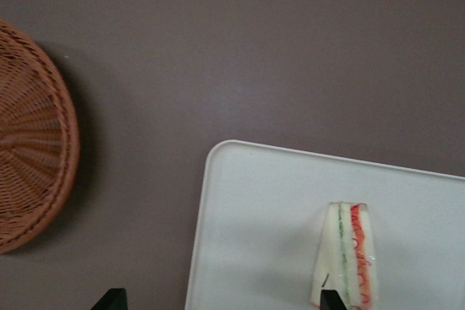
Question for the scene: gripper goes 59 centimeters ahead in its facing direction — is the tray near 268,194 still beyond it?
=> no
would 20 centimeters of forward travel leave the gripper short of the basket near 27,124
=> yes
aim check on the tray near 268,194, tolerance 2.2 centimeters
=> no
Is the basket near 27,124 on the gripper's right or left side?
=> left
